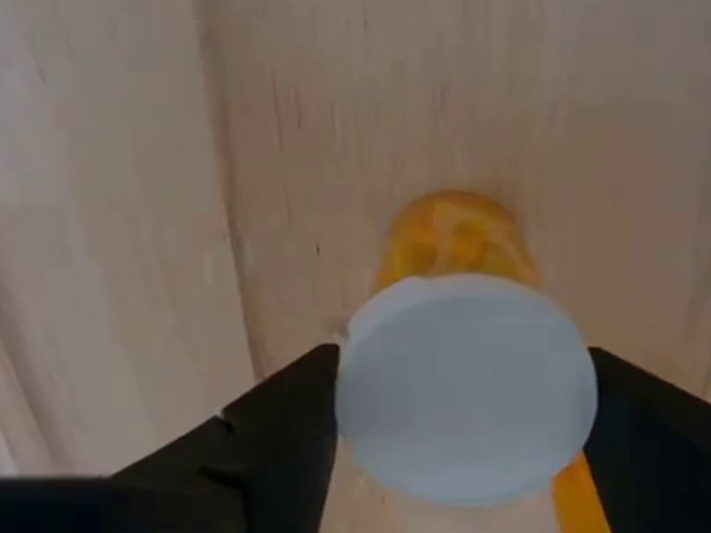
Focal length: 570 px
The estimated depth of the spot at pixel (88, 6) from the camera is 14.6 centimetres.
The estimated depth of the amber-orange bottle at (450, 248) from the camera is 12.5 centimetres.
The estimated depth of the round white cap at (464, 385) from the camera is 9.2 centimetres.
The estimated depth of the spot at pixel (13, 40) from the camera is 15.2 centimetres.
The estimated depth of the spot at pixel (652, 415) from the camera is 7.2 centimetres.
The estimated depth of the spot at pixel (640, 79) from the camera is 13.3 centimetres.
